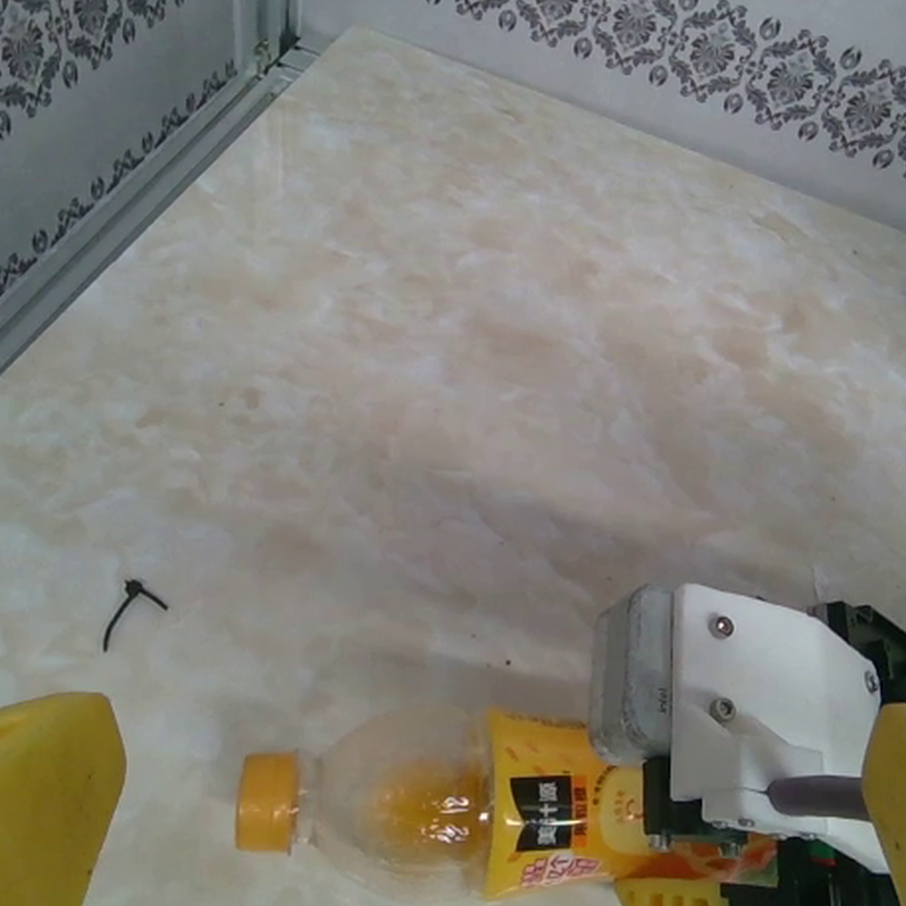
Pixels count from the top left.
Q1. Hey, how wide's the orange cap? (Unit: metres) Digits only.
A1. 0.020

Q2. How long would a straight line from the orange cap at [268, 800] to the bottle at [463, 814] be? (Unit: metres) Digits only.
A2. 0.065

